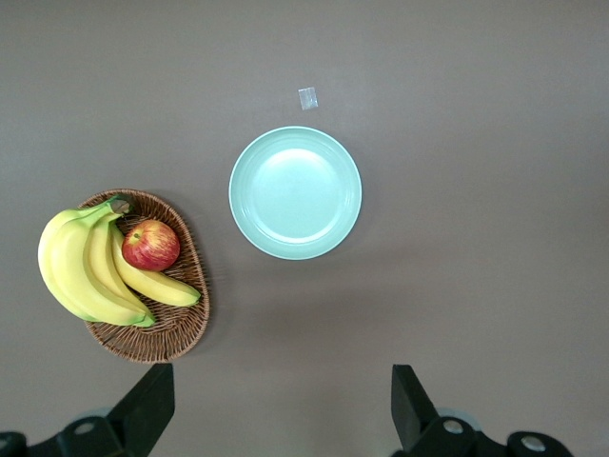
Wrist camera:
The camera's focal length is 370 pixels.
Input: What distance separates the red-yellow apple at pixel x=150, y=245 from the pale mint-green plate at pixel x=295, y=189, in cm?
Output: 22.4 cm
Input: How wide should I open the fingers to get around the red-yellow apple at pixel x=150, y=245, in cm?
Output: 7.6 cm
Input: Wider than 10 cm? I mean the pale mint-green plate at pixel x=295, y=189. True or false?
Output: true
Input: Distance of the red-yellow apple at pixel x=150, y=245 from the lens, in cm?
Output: 51.9 cm
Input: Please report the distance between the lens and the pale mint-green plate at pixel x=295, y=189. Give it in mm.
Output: 567 mm
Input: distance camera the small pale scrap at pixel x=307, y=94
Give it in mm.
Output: 550 mm
